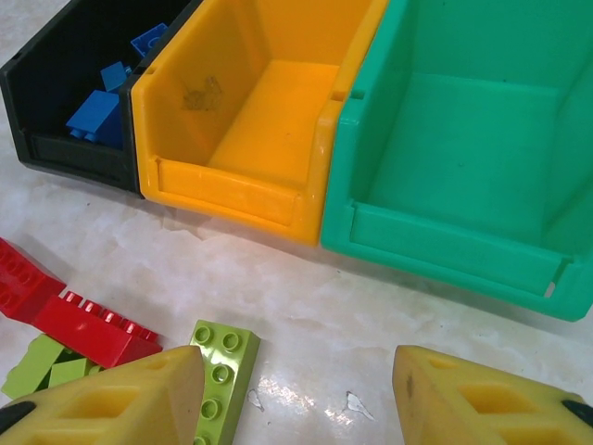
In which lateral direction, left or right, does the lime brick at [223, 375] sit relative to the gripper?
I'm going with left.

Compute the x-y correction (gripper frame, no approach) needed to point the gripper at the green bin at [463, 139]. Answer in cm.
Shift 11.0 cm right and 2.0 cm up.

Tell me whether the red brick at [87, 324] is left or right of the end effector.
Left, I think.

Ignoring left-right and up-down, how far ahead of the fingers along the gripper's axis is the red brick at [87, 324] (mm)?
Roughly 83 mm ahead of the tips.

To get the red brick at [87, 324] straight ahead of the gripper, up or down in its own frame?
Go down.

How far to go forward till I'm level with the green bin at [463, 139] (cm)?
Close to 17.0 cm.

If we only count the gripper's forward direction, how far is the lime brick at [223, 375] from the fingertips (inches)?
Approx. 2.4 in.

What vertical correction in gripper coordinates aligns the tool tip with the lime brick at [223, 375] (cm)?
It's 7.2 cm down.

